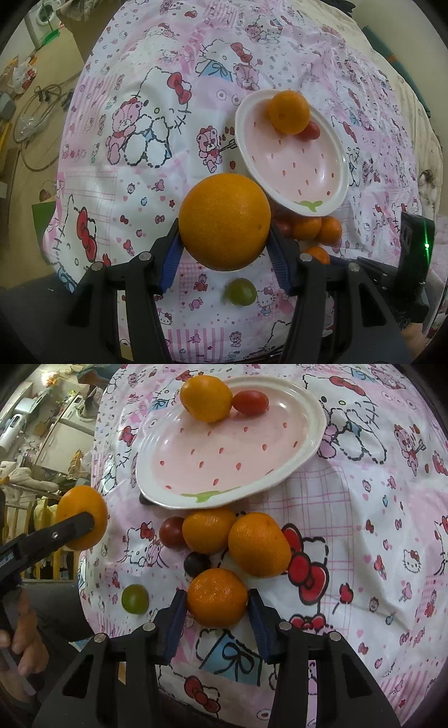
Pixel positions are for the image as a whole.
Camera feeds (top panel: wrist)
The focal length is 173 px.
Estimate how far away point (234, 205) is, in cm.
9.2
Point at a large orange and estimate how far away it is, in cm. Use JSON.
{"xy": [224, 221], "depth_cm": 8.8}
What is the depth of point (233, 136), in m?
0.21
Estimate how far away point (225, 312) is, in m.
0.15
